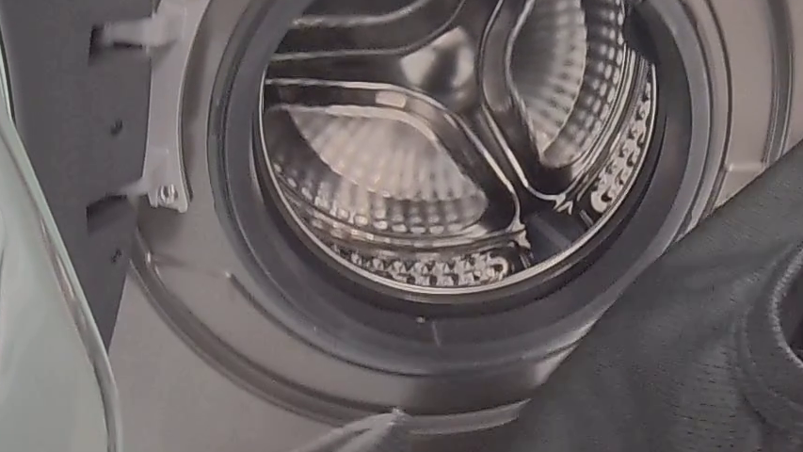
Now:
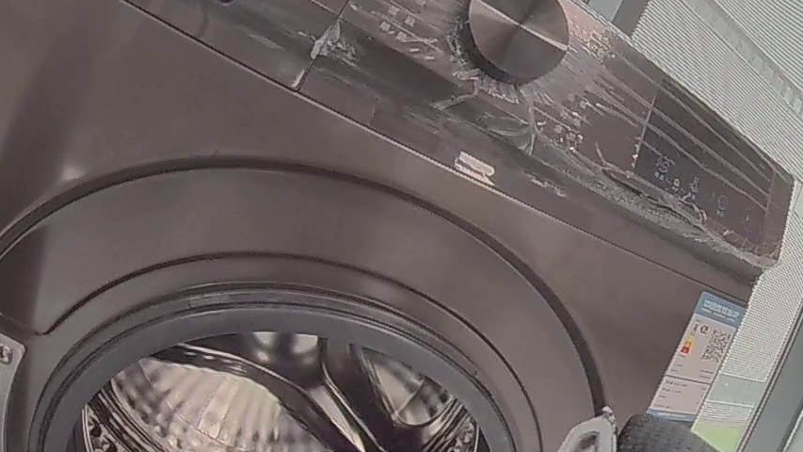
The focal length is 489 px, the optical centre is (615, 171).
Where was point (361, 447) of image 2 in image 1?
[510, 186]
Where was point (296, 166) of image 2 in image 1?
out of view
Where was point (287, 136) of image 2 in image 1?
out of view
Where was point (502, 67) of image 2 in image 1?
out of view
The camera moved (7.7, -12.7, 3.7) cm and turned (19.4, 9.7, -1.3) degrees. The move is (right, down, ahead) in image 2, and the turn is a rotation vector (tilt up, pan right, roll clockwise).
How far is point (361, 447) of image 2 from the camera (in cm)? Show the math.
Match in image 1: (510, 186)
Lens distortion: too large to triangulate
Depth by eye ≈ 52.0 cm
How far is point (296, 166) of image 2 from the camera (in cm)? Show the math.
Match in image 1: out of view, so can't triangulate
Depth by eye ≈ 21.2 cm
